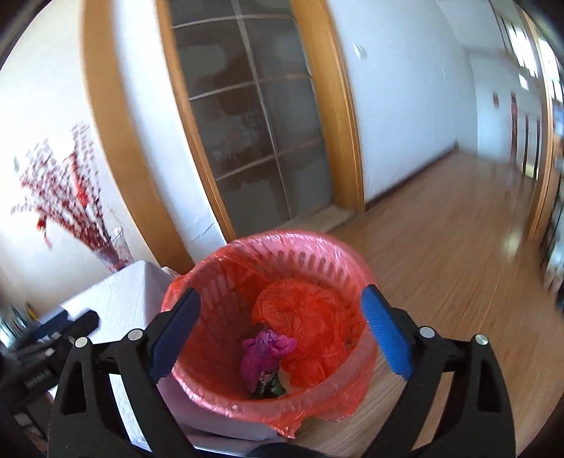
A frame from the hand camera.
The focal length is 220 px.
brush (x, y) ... not in the image
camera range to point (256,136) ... 1.27 metres
